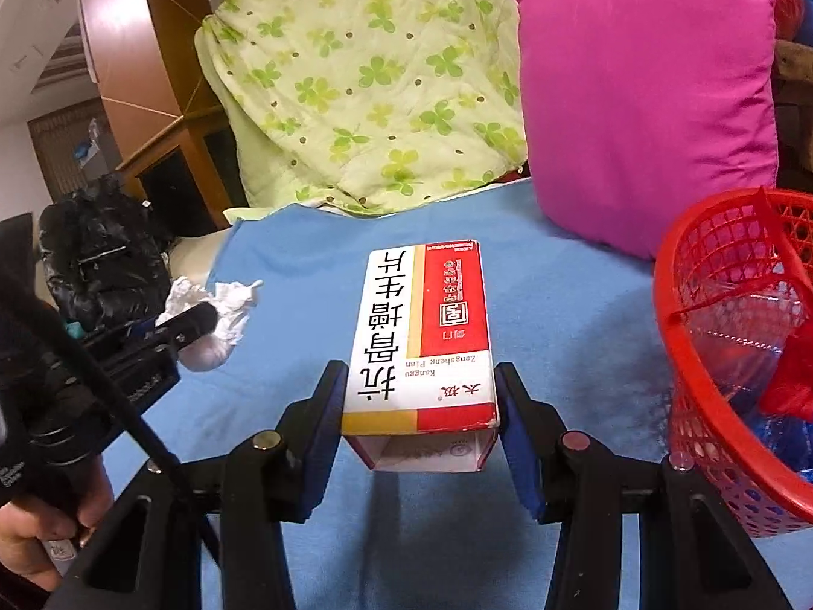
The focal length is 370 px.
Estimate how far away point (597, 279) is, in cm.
37.3
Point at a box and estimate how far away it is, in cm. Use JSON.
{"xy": [421, 397], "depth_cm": 10.5}
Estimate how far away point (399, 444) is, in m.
0.115
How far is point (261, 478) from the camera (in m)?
0.063
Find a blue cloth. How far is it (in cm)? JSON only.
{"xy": [395, 552], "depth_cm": 19.4}
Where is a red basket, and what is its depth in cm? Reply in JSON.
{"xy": [719, 241], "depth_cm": 18.9}
